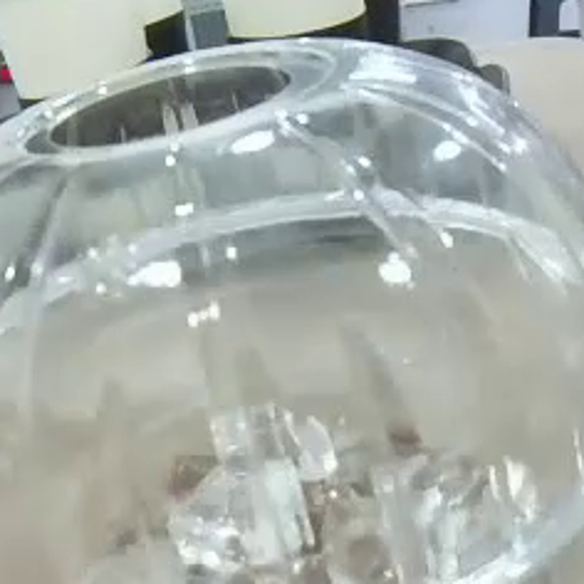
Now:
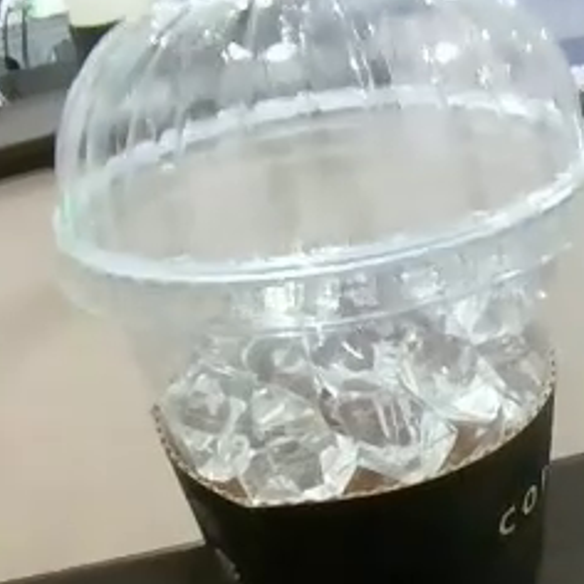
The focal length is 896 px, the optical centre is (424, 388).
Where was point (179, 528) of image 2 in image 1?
out of view
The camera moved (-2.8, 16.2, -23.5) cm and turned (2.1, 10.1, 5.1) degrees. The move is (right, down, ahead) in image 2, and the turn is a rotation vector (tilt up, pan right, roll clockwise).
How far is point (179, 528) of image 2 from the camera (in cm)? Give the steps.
Match in image 1: out of view, so can't triangulate
Depth ≈ 30.3 cm
